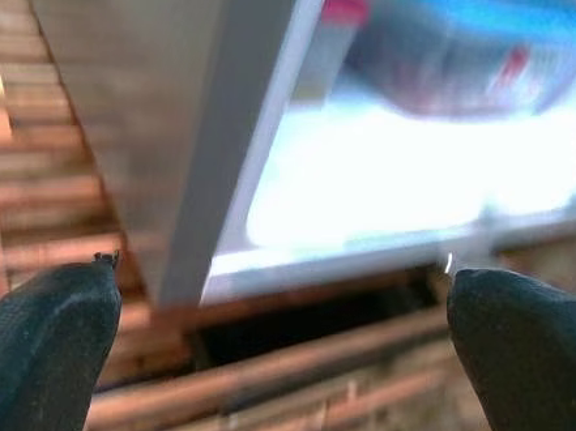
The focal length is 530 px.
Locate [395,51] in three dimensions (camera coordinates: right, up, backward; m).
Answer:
(0.069, 0.106, -0.353)

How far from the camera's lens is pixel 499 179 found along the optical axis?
33.7 centimetres

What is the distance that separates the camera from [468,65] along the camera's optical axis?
13.54 inches

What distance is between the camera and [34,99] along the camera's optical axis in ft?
1.006

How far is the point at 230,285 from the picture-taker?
0.227 metres

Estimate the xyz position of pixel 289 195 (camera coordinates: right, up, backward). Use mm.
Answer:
(0, 10, -253)

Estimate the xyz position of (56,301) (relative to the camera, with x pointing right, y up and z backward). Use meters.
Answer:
(-0.033, -0.012, -0.073)

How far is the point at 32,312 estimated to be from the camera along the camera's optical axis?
0.226ft

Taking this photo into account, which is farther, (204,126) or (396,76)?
(396,76)

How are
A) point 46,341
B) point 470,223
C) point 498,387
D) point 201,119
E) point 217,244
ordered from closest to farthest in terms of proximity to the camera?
point 46,341 → point 498,387 → point 201,119 → point 217,244 → point 470,223

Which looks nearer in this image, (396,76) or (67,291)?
(67,291)

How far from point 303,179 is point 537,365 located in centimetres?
19.5

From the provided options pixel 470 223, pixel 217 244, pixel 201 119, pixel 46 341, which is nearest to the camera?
pixel 46 341

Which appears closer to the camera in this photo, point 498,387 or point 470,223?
point 498,387

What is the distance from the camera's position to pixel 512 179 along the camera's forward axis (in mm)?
342

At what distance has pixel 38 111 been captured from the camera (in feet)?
0.981

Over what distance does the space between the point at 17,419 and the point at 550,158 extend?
38.8 centimetres

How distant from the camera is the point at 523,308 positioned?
0.272ft

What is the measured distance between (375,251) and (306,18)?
135 millimetres

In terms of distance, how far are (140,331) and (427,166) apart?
19.0 cm

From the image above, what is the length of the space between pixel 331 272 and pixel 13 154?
0.177 m

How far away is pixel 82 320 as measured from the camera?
7.9 centimetres

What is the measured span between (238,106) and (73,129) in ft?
0.581
